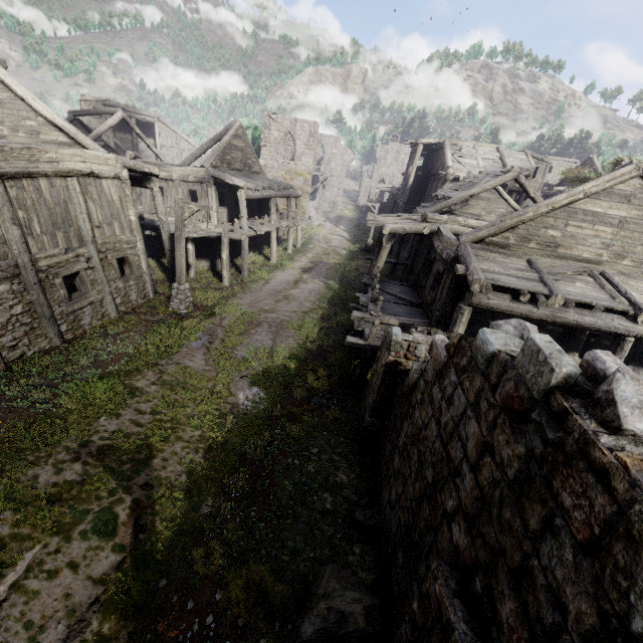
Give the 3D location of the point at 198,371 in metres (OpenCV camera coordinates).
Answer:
(-3.95, 1.60, 10.32)

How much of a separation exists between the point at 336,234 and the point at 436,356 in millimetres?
34844

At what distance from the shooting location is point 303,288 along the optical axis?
63.7 ft

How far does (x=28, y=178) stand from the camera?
9273 mm

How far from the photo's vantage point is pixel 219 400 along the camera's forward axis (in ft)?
29.9

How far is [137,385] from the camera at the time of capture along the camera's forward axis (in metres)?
9.21

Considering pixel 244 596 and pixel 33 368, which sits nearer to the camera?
pixel 244 596

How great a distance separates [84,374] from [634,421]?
11.8 meters

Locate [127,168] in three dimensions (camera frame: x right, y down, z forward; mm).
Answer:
(-7639, -6020, 12633)

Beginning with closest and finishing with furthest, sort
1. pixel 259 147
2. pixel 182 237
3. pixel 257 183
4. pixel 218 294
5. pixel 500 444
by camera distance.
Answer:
pixel 500 444 → pixel 182 237 → pixel 218 294 → pixel 257 183 → pixel 259 147

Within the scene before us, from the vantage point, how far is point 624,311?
355 inches

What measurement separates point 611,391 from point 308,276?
67.1 ft

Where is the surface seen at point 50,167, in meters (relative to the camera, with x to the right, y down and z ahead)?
(-8.21, -4.68, 9.75)

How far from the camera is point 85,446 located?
7.18 metres

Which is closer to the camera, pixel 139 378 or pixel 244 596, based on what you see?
pixel 244 596

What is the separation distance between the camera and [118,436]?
7.57 m

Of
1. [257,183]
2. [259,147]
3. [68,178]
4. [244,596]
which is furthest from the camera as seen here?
[259,147]

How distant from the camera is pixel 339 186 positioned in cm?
5975

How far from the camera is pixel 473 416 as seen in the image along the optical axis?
3.57m

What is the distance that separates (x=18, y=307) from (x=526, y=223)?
1589 cm

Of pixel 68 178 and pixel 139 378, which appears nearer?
pixel 139 378

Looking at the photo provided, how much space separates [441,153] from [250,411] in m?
29.7

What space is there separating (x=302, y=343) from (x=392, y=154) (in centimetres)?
5471
